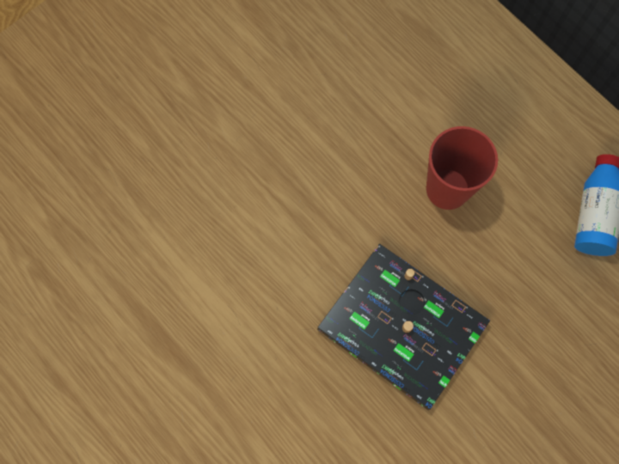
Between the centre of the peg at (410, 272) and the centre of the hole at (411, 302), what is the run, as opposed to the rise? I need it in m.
Approx. 0.032 metres.
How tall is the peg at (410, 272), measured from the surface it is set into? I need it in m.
Approx. 0.018 metres.
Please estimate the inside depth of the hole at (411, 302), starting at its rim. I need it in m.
Approx. 0.006 metres.
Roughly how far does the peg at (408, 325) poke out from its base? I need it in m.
Approx. 0.015 metres.
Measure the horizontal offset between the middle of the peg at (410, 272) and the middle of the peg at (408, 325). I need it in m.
Approx. 0.064 metres.
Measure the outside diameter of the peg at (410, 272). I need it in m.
Approx. 0.010 metres.
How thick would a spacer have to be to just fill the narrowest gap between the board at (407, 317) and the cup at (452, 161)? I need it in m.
Approx. 0.086 metres.
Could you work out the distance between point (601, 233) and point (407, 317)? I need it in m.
Approx. 0.254 metres.
